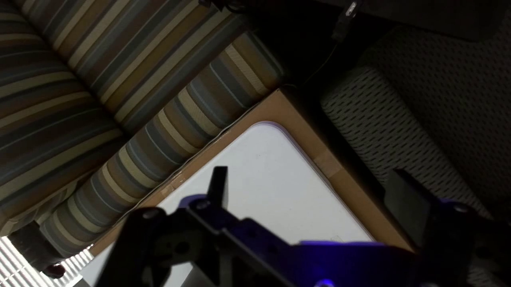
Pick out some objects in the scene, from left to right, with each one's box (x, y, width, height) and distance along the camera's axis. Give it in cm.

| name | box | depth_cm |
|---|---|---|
| striped sofa | [0, 0, 284, 258] | 85.9 |
| white plastic board | [81, 122, 292, 165] | 56.3 |
| brown cardboard box | [90, 90, 321, 166] | 56.4 |
| gray patterned chair | [321, 10, 190, 210] | 66.9 |

